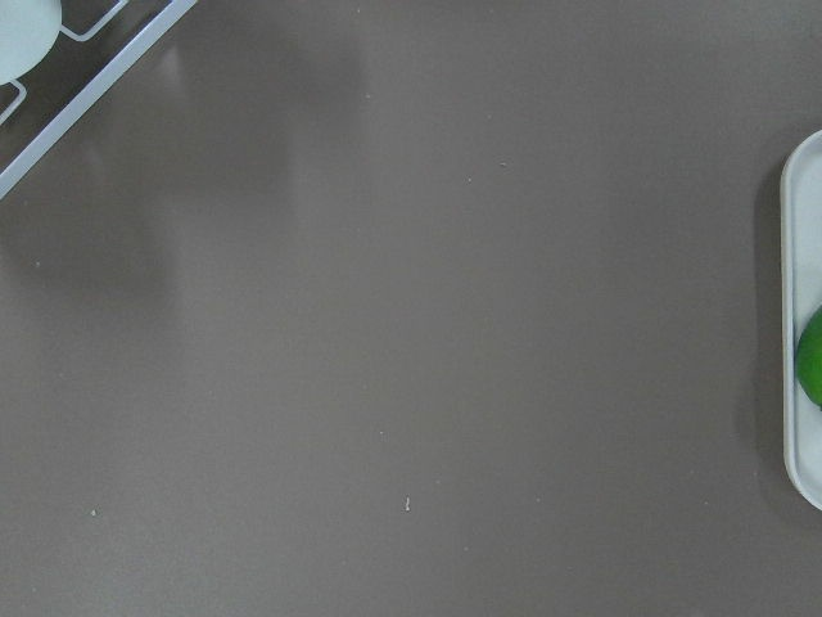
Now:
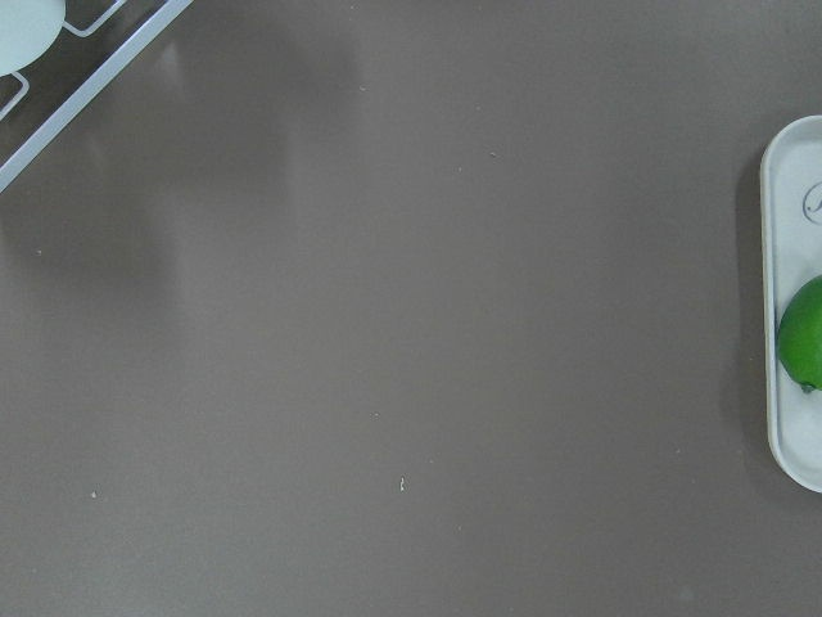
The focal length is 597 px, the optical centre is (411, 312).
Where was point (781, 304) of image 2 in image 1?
[800, 322]
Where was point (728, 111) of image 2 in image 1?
[748, 120]
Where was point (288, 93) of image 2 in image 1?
[292, 100]
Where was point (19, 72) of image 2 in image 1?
[18, 80]
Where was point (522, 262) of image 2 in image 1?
[532, 276]
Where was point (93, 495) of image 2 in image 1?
[92, 513]
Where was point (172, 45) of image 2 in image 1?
[173, 49]
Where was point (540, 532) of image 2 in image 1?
[549, 554]
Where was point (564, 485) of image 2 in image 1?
[574, 505]
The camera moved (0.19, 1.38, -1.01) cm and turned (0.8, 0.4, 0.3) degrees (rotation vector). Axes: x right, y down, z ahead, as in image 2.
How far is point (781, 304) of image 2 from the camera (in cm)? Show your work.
In image 1: (800, 322)
Lens distortion: small
Without the rotation = (800, 322) rotated by (-0.8, -0.4, -0.3) degrees = (794, 328)
Parallax in y = 328 - 304 = 24 px
Pixels from centre = 328 - 312 = 16 px
Depth = (focal length * move down - pixels from centre * move ahead) / parallax = (597 * 1.38 - 16 * (-1.01)) / 24 = (823.86 - (-16.16)) / 24 = 840.02 / 24 = 35.0 cm
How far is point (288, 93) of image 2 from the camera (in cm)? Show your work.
In image 1: (292, 100)
Lens distortion: small
Without the rotation = (292, 100) rotated by (-0.8, -0.4, -0.3) degrees = (287, 110)
Parallax in y = 110 - 93 = 17 px
Pixels from centre = 110 - 312 = -202 px
Depth = (focal length * move down - pixels from centre * move ahead) / parallax = (597 * 1.38 - (-202) * (-1.01)) / 17 = (823.86 - 204.02) / 17 = 619.84 / 17 = 36.5 cm
